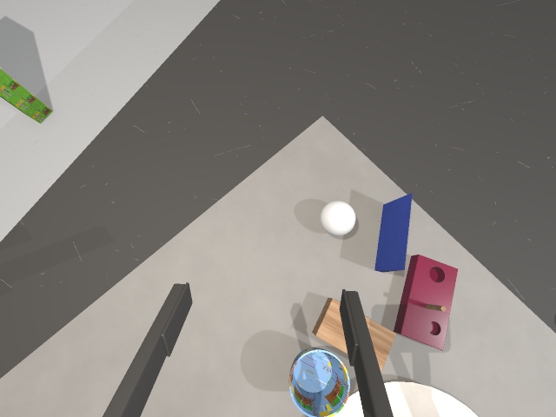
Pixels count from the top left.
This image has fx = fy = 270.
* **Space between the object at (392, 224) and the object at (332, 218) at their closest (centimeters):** 4 centimeters
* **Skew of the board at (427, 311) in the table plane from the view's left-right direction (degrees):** 69°
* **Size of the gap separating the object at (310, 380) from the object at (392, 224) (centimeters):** 10 centimeters
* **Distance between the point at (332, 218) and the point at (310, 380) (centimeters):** 17 centimeters
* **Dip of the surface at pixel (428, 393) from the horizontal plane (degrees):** 10°
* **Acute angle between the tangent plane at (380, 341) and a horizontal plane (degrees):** 0°
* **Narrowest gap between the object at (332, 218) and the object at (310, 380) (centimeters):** 12 centimeters
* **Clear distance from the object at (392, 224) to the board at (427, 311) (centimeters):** 3 centimeters
